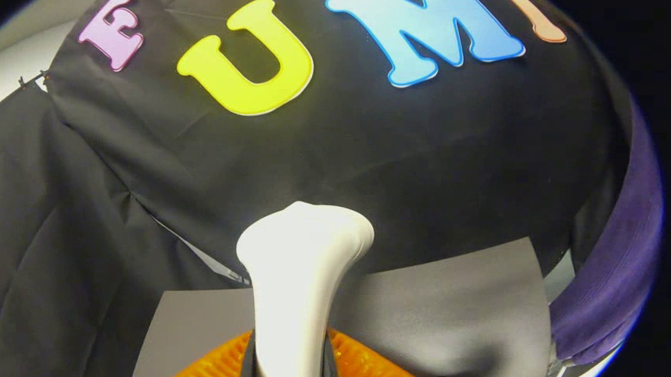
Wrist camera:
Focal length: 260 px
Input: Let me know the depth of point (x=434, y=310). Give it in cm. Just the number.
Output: 17.4
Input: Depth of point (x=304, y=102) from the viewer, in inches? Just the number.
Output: 22.0
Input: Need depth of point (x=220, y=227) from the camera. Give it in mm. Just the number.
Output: 778
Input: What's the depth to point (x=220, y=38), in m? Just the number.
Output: 0.459
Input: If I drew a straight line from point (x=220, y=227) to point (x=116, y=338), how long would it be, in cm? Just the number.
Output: 61.8
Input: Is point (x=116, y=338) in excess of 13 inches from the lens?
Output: Yes.
